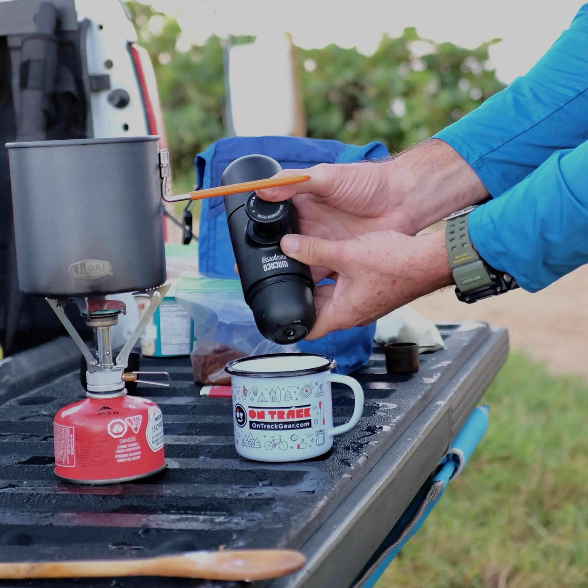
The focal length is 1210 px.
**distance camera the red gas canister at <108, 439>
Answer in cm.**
97.7 centimetres

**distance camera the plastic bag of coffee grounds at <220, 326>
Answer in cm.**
128.0 centimetres

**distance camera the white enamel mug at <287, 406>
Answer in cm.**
100.9 centimetres

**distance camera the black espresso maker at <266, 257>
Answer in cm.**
107.6 centimetres

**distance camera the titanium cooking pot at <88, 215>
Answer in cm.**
94.4 centimetres

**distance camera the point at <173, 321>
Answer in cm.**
140.8 centimetres

